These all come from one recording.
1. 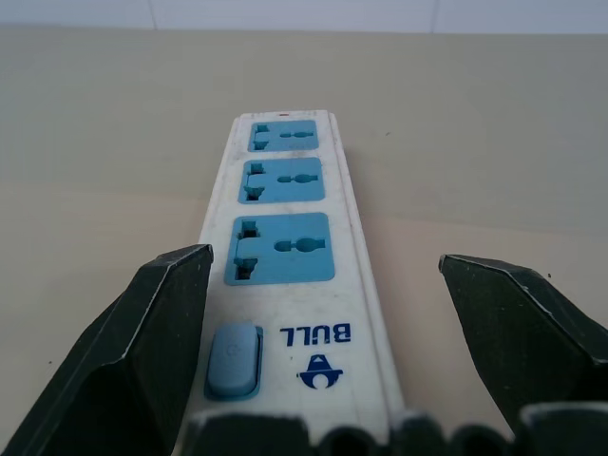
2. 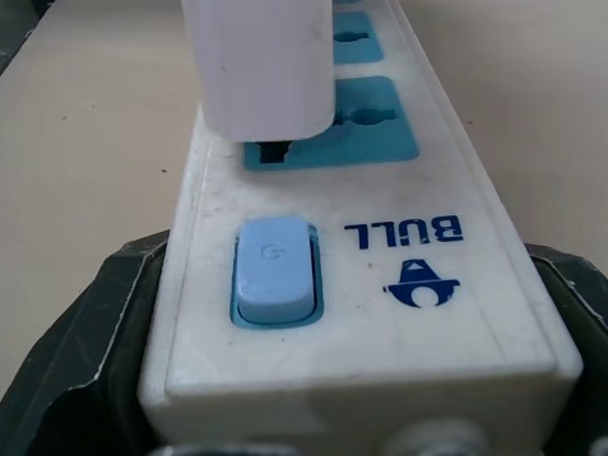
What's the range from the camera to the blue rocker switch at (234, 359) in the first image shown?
0.086 m
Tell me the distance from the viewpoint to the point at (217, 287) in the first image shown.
0.106 m
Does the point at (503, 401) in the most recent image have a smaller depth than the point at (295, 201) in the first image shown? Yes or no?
yes
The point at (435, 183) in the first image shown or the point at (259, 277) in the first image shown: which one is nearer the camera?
the point at (259, 277) in the first image shown
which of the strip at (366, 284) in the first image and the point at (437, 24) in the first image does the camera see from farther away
the point at (437, 24) in the first image
